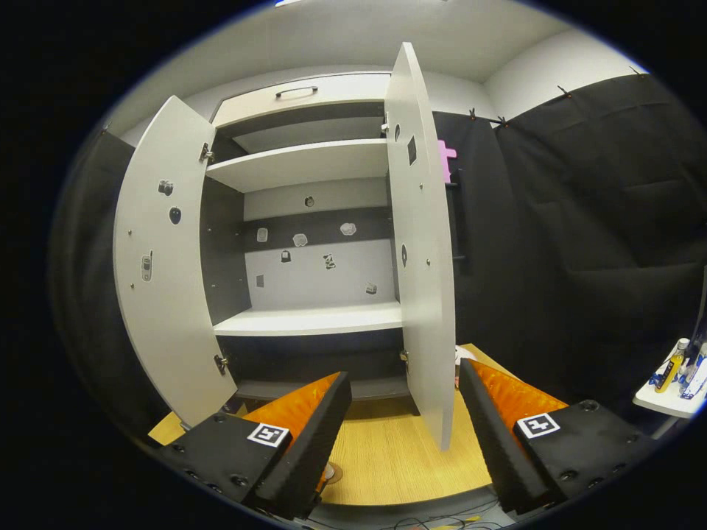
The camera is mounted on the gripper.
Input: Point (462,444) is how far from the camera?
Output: around 0.387 m
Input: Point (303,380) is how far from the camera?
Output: around 0.646 m
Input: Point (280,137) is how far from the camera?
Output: around 0.650 m
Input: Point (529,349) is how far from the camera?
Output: around 0.907 m
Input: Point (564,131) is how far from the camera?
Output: around 0.574 m
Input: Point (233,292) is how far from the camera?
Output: around 0.674 m
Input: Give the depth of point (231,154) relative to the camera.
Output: around 0.606 m
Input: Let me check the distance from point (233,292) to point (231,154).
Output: around 0.492 m
